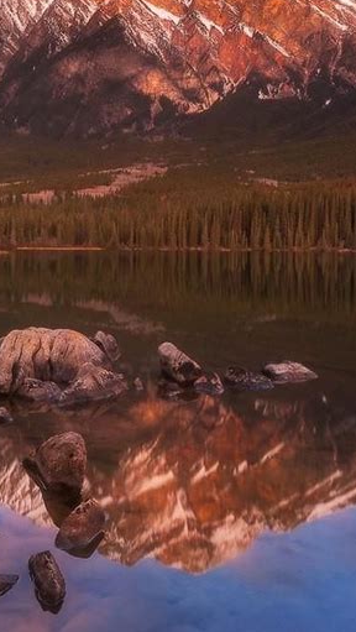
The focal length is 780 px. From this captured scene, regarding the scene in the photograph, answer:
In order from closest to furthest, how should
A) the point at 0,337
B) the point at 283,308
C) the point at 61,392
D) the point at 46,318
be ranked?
the point at 61,392
the point at 0,337
the point at 46,318
the point at 283,308

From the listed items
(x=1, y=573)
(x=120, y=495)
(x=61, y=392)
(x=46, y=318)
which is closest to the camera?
(x=1, y=573)

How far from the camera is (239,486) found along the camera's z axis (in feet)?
62.3

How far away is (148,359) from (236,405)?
34.3 ft

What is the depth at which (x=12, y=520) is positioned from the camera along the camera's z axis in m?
17.6

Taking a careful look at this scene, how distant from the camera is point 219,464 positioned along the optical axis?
20.7m

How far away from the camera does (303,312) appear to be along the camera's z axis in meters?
58.4

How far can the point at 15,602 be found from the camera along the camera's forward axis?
13680 millimetres

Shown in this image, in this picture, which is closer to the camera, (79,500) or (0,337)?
(79,500)

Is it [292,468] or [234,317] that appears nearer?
[292,468]

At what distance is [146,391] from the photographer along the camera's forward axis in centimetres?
3025

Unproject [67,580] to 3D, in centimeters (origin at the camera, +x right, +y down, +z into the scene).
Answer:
(-198, 473, 1443)

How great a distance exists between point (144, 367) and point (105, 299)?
1238 inches

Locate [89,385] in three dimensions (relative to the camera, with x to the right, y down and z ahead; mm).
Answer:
(-3279, 2556, 29199)

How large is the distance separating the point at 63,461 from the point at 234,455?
193 inches

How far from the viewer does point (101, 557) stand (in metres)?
15.4

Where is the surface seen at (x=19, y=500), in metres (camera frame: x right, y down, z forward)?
(-3.74, 4.32, 18.79)

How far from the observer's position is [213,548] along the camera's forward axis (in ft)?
51.5

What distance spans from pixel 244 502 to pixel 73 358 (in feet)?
49.8

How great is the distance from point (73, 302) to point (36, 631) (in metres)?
51.6

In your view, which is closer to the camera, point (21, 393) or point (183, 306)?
point (21, 393)

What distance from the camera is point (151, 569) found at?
14.9m

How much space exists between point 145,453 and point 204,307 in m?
40.1
